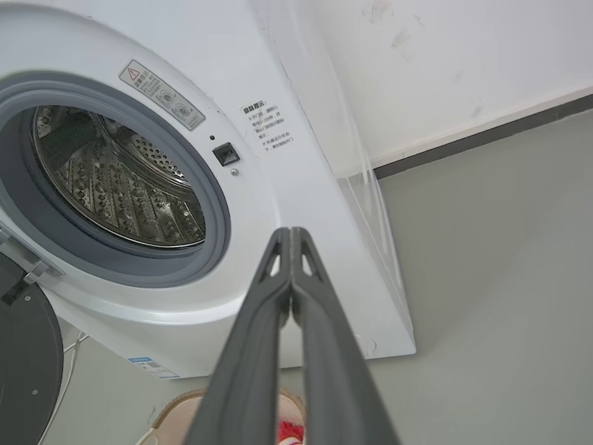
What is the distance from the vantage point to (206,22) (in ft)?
0.75

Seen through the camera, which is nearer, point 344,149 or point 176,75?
point 176,75

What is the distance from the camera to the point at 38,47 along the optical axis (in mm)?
264

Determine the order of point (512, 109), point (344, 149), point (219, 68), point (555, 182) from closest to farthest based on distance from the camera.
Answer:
point (219, 68), point (344, 149), point (555, 182), point (512, 109)

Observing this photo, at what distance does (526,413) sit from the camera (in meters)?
0.43

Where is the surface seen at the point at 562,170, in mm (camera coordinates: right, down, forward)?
(608, -118, 692)

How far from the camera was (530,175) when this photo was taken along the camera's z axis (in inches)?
28.64

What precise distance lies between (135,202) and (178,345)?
37.8 cm

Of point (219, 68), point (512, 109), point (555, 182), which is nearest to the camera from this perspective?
point (219, 68)

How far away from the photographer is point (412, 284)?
2.193 ft

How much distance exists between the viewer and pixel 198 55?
24.4 cm

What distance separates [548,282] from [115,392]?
107.1 centimetres

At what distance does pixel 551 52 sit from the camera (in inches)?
27.84

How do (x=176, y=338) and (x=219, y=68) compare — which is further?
(x=176, y=338)

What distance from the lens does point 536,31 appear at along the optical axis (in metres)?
0.68

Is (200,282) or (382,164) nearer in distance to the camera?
(200,282)

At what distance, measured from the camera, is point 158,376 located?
73.4 centimetres

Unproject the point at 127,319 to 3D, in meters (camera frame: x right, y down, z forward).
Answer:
(-0.312, 0.179, 0.547)

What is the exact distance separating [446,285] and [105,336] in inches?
27.96

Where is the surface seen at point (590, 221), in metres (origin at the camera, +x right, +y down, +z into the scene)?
(0.567, -0.002, 0.581)

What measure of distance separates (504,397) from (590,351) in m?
0.14

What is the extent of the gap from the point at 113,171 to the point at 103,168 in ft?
0.09

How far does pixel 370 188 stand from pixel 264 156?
392mm
